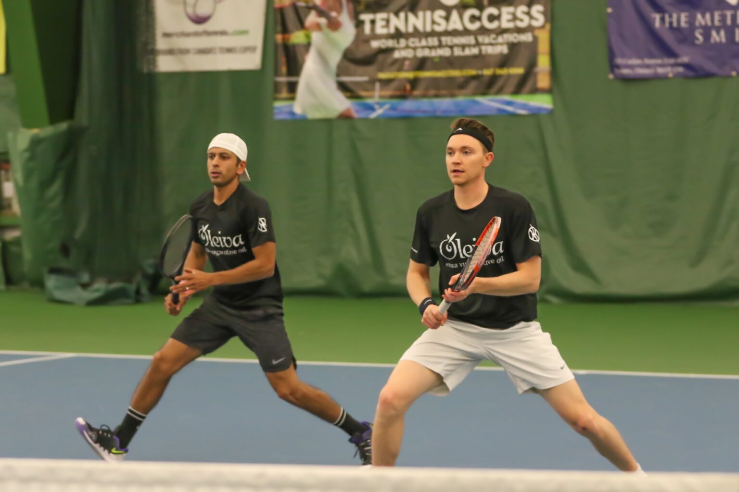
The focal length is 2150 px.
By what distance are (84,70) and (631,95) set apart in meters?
5.52

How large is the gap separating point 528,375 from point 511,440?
95.7 inches

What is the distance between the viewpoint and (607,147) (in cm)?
2034

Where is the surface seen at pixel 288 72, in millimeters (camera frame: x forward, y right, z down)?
(21719, -818, -1754)

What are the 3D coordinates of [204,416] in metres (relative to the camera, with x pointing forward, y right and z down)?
(11.84, -0.91, 0.94)

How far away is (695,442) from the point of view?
10414 mm

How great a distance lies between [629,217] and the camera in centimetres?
2034

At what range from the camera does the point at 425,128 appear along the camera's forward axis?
2108 cm

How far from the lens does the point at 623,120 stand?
66.3ft

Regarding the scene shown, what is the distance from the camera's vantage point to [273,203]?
2192 centimetres

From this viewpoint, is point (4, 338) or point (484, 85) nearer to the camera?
point (4, 338)

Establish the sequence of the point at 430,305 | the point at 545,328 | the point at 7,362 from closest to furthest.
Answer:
the point at 430,305
the point at 7,362
the point at 545,328

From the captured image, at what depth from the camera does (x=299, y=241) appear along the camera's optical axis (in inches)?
864

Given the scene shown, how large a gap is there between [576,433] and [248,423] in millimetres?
1822

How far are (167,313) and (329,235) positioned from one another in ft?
7.55

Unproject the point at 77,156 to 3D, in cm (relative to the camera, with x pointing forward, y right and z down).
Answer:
(2133, -290, -88)

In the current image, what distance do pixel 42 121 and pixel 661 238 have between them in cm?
634

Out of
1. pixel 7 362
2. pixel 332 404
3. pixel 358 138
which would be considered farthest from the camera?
pixel 358 138

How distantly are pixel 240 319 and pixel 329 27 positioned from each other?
1170cm

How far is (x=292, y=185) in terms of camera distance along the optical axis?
71.7 feet

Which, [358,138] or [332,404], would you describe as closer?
[332,404]

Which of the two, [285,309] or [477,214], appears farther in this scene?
[285,309]

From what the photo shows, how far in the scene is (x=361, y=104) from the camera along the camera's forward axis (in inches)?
840
